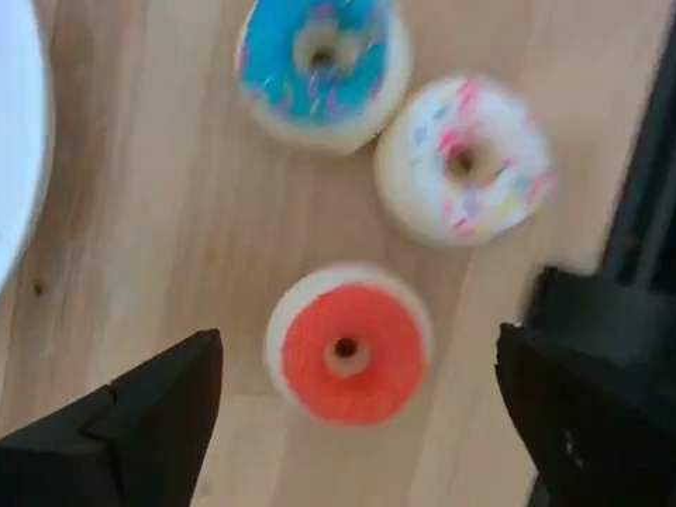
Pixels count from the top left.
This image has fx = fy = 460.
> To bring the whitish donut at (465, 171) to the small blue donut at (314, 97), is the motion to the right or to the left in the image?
left
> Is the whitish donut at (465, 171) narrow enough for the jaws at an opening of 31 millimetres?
no
